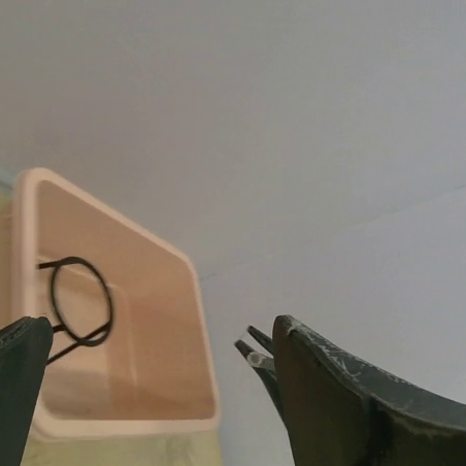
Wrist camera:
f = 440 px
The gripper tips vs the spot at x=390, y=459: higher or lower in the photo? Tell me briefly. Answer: The gripper tips are higher in the photo.
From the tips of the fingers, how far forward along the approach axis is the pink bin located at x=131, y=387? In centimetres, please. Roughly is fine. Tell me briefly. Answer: Estimated 17 centimetres.
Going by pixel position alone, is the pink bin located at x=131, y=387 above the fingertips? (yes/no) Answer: No.
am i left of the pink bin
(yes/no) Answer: no
